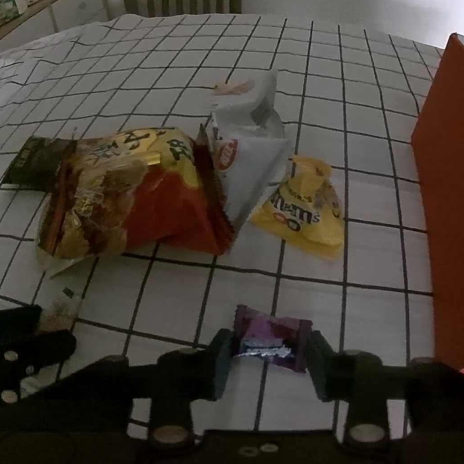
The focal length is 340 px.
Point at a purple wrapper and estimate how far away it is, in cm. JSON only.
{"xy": [278, 339], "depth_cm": 16.2}
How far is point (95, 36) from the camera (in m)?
0.370
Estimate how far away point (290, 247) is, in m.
0.199
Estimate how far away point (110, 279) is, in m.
0.184
